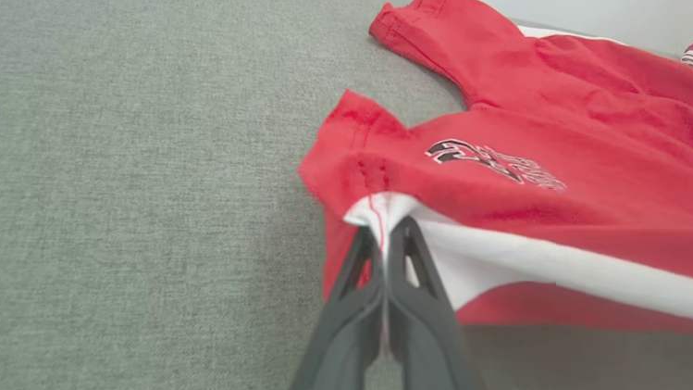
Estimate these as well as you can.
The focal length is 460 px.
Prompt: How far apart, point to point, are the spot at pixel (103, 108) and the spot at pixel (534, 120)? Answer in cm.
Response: 21.9 centimetres

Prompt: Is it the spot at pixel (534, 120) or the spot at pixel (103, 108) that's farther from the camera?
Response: the spot at pixel (534, 120)

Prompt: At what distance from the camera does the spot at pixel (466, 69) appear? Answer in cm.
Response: 29.1 centimetres

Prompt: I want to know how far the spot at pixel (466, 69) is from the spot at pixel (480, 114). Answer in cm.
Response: 5.3 centimetres

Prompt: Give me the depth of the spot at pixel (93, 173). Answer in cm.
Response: 18.3 centimetres

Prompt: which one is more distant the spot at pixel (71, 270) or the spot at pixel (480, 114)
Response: the spot at pixel (480, 114)

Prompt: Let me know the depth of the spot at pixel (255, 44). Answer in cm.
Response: 27.0 centimetres

